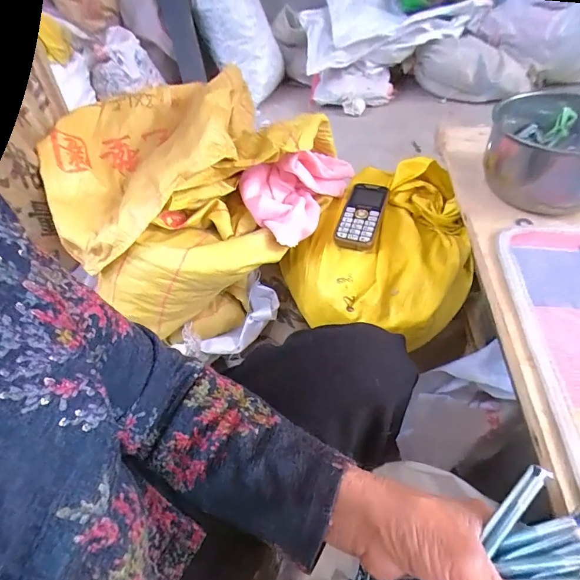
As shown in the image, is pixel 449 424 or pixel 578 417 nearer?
pixel 578 417

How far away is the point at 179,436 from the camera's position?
1.015 feet

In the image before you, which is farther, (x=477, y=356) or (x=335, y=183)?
(x=335, y=183)

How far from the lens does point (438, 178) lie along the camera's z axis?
22.06 inches

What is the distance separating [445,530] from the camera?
22.3 centimetres

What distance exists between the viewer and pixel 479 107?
1966 millimetres

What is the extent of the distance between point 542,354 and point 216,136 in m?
0.43

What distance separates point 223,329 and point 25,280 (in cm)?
44.2

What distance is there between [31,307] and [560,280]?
45.6 centimetres

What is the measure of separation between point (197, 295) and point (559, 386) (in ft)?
1.42

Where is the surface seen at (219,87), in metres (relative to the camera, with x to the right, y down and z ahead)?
(-0.096, -0.275, 0.501)

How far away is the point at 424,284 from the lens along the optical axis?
50.2 centimetres

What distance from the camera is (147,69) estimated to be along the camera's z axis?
5.306 feet

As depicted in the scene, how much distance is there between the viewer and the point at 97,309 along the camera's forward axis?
0.869 ft

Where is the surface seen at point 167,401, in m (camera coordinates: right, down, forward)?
(-0.104, 0.095, 0.315)

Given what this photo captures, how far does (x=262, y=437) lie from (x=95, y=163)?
0.49 metres

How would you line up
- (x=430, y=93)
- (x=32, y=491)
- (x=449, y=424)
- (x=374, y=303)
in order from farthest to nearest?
1. (x=430, y=93)
2. (x=449, y=424)
3. (x=374, y=303)
4. (x=32, y=491)

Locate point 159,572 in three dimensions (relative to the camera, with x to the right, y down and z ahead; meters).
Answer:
(-0.116, 0.250, 0.327)

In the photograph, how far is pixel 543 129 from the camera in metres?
0.55

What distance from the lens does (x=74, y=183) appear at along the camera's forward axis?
528 mm

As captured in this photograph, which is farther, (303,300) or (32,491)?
(303,300)

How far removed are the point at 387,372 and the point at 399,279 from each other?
7.31 inches

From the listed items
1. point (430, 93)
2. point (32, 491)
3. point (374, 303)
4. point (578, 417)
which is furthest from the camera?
point (430, 93)
